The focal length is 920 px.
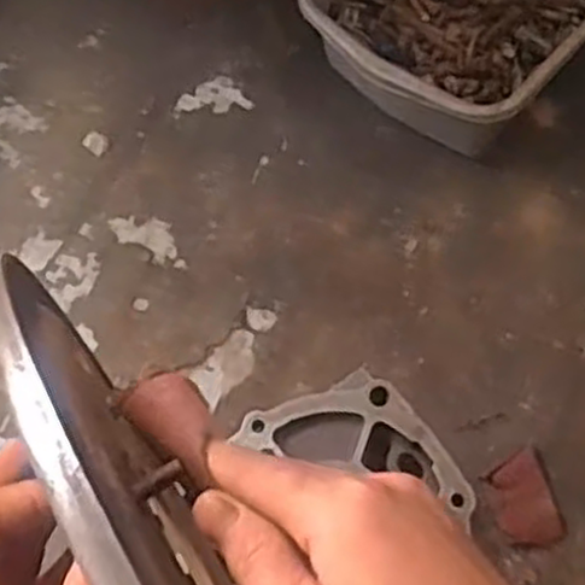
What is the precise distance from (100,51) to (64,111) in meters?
0.088

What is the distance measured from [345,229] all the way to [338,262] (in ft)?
0.129

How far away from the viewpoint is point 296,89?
1004mm

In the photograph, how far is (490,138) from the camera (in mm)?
942

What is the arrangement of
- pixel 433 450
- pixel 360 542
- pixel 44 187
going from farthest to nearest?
pixel 44 187 → pixel 433 450 → pixel 360 542

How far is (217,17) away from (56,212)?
29.6cm

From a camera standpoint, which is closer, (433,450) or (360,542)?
(360,542)

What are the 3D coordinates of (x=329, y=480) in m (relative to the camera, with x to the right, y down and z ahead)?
(0.011, 0.055, 0.269)

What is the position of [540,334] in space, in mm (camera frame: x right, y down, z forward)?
(238, 40, 870)

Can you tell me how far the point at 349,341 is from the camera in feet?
2.870

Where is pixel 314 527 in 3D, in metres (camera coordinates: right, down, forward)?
(0.006, 0.067, 0.263)

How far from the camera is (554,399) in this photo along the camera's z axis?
0.848 meters

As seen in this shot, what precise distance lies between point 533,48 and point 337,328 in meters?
0.350

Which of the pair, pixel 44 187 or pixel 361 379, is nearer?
pixel 361 379

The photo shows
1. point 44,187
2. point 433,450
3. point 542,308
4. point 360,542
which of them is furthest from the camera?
point 44,187

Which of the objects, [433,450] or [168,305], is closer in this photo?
[433,450]

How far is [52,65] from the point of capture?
3.376 ft

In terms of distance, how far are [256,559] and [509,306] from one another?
0.650m

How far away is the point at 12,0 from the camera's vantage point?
1.064m

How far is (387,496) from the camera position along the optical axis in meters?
0.264

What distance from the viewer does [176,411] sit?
323mm

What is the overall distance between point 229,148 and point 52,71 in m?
0.228

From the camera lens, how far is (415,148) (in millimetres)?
965
